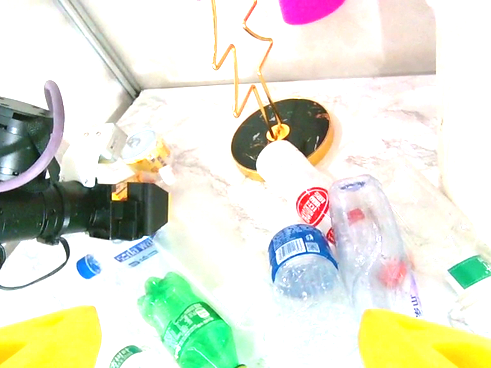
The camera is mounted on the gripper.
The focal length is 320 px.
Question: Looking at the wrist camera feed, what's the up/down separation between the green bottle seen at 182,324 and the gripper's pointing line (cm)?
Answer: down by 17.0 cm

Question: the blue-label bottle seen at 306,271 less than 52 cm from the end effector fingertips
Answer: yes

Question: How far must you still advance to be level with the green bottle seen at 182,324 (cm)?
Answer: approximately 16.5 cm

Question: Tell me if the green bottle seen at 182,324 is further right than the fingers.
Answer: no

